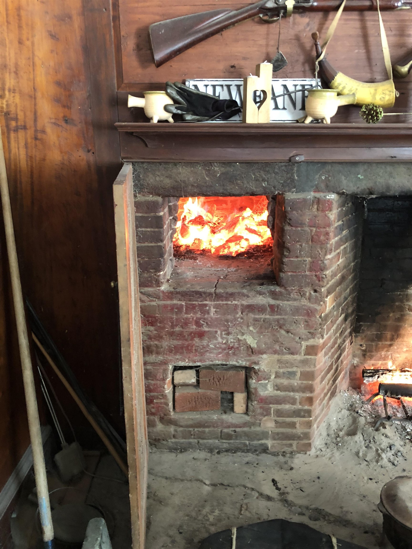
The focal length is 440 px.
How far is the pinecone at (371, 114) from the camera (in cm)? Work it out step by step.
Endpoints: (359, 113), (383, 114)
True span ≈ 7.7 cm
Apparent span = sqrt((383 - 359)^2 + (114 - 113)^2) = 24 px
Distance = focal length * true span / apparent span = 440 * 7.7 / 24 = 141.2 cm
